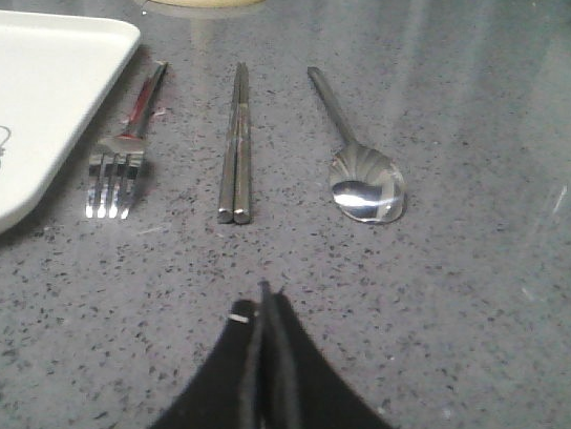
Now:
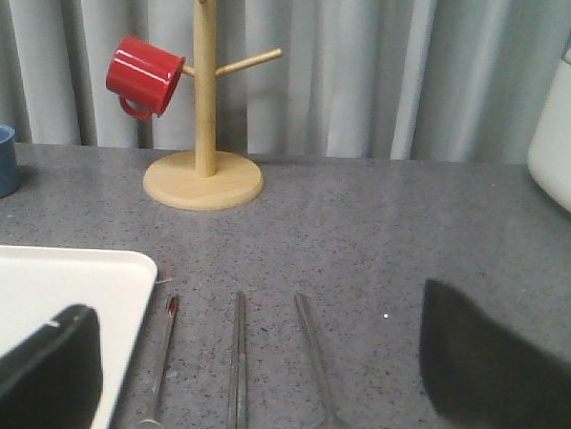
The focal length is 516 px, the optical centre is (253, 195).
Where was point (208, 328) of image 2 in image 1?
[202, 87]
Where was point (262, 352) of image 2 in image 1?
[269, 108]
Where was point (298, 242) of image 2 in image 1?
[311, 33]
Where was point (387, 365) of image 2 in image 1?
[422, 122]
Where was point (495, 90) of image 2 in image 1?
out of view
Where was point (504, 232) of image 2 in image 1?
[551, 36]
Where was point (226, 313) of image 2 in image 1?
[224, 78]
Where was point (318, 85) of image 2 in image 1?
out of view
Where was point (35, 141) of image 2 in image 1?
out of view
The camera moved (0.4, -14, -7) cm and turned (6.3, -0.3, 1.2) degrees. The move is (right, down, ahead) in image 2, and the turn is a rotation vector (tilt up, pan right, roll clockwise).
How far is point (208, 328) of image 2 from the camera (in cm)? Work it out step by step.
Match in image 1: (202, 87)
Lens distortion: small
With the camera's turn undone = (202, 87) rotated by (-6.3, 0.3, -1.2) degrees = (204, 146)
Shift in y = 146 - 328 = -182 px
Pixels from centre = 146 - 195 = -49 px
Depth = (focal length * move down - pixels from centre * move ahead) / shift = (516 * (-14) - (-49) * (-7)) / (-182) = (-7224 - 343) / (-182) = -7567 / (-182) = 41.6 cm
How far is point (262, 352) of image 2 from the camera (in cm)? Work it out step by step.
Match in image 1: (269, 108)
Lens distortion: small
With the camera's turn undone = (269, 108) rotated by (-6.3, 0.3, -1.2) degrees = (270, 165)
Shift in y = 165 - 352 = -187 px
Pixels from centre = 165 - 195 = -30 px
Depth = (focal length * move down - pixels from centre * move ahead) / shift = (516 * (-14) - (-30) * (-7)) / (-187) = (-7224 - 210) / (-187) = -7434 / (-187) = 39.8 cm
